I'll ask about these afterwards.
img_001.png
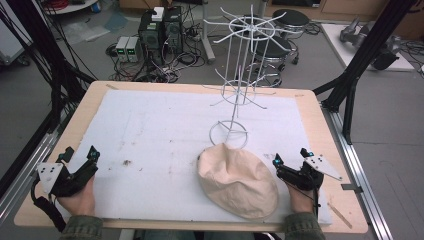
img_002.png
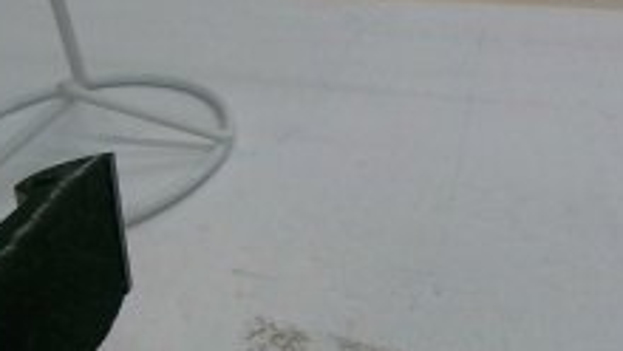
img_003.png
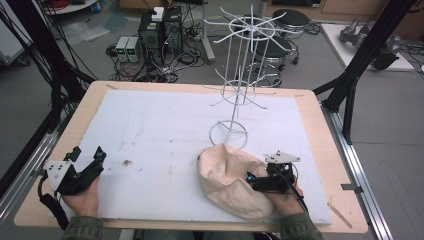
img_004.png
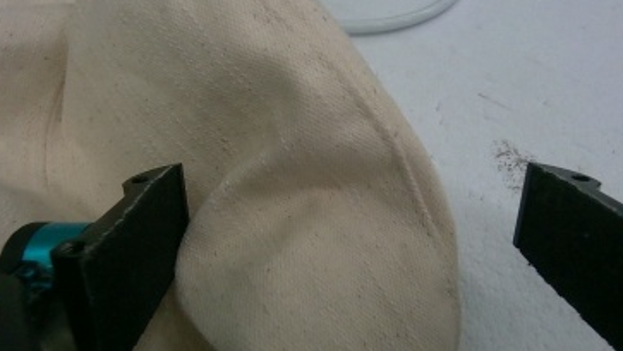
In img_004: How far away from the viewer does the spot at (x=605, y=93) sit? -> 6.2 inches.
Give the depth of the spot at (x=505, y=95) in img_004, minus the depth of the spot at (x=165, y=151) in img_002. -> -4.8 inches.
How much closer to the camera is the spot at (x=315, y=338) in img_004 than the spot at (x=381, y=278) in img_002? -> 4.6 inches.
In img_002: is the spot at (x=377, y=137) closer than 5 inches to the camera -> No.
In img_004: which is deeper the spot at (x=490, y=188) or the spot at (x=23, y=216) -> The spot at (x=490, y=188).
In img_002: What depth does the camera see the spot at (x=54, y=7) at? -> 9.9 inches.
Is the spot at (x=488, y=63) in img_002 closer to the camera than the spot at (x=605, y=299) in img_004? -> No.
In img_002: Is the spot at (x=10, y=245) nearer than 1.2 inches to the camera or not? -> No.
